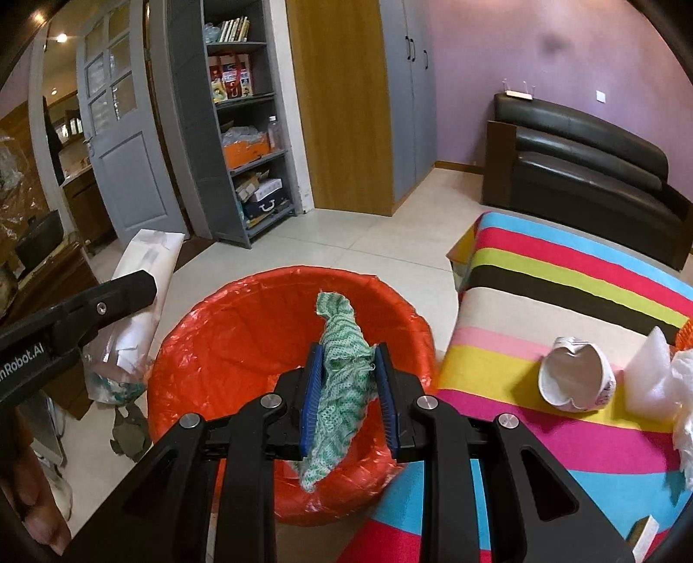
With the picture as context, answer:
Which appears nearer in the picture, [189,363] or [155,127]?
[189,363]

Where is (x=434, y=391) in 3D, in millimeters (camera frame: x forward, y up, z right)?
(180, -78, 63)

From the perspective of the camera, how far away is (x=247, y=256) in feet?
4.028

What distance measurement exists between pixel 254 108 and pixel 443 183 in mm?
1395

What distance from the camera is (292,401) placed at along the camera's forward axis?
0.258 feet

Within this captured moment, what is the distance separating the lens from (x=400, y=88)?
109.0 cm

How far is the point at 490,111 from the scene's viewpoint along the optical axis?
63.62 inches

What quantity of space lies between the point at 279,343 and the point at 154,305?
250 mm

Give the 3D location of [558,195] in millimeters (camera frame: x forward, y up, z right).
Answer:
(1157, 538, 1245)

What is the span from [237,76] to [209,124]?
36.5 centimetres

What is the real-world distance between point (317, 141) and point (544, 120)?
1.667 metres

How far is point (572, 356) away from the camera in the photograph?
12.7 centimetres

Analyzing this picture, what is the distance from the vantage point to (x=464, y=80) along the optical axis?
5.073 feet

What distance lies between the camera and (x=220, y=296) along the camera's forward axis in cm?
29.4

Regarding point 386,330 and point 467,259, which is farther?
point 467,259

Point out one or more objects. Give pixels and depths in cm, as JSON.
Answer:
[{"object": "green-and-white cloth", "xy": [341, 381], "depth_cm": 10.8}, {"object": "orange-lined bin", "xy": [243, 346], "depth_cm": 33.1}, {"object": "striped worktop", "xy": [563, 277], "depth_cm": 25.5}]

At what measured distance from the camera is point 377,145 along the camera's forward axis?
3.885ft

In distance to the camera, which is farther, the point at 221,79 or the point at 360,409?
the point at 221,79
